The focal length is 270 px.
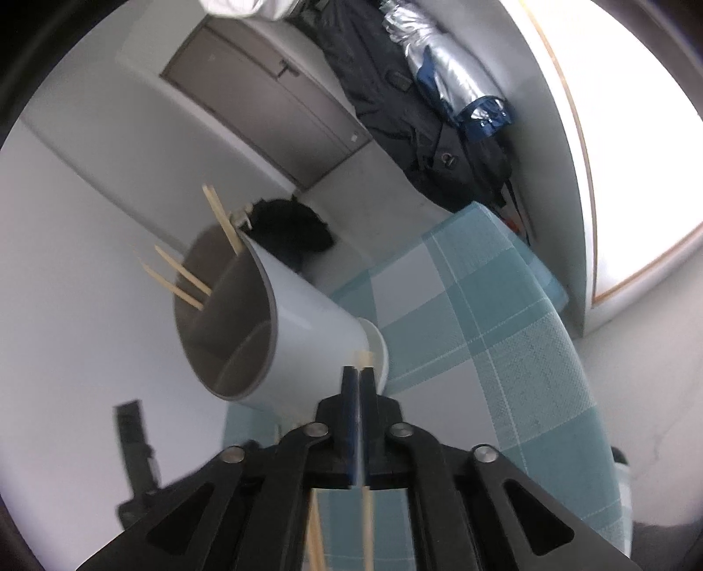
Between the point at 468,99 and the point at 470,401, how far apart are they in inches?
11.71

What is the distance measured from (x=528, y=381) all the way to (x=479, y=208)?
0.18 meters

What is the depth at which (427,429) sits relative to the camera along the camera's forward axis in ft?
0.57

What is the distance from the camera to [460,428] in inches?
6.17

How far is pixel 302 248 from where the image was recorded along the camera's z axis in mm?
1343

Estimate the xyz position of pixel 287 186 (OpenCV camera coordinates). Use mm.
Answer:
(-680, -1132, 2342)

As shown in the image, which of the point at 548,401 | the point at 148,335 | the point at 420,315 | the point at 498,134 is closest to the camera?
the point at 548,401

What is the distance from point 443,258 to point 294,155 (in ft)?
7.94

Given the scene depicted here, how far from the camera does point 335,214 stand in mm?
1616

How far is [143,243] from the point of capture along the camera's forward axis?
3.212 feet

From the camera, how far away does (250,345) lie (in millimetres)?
172

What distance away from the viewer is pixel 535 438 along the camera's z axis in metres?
0.12

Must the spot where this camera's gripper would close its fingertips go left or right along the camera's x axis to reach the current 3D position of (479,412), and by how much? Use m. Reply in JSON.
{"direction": "right", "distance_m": 0.077}

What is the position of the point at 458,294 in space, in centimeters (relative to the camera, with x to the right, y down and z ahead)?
(8.4, -0.9, 21.7)

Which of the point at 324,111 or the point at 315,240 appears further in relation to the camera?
the point at 324,111

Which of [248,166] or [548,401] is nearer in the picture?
[548,401]

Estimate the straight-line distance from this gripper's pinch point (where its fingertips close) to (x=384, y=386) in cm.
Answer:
9.7

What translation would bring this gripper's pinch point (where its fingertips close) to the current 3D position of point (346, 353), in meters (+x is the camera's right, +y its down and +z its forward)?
(-0.010, -0.002, 0.063)

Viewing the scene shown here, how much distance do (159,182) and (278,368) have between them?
1.72 m

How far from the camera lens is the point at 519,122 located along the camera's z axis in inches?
9.22

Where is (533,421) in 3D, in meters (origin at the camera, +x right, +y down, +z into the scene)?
(0.104, 0.070, 0.126)

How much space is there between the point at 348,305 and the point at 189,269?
0.582 feet

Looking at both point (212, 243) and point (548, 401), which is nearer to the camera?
point (548, 401)

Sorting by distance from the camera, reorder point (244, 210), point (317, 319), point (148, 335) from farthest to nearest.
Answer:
point (244, 210)
point (148, 335)
point (317, 319)

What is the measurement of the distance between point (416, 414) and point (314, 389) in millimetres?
77

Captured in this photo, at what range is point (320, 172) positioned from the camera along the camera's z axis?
2.31m

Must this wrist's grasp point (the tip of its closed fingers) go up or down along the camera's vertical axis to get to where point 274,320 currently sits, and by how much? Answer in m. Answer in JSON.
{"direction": "up", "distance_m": 0.027}
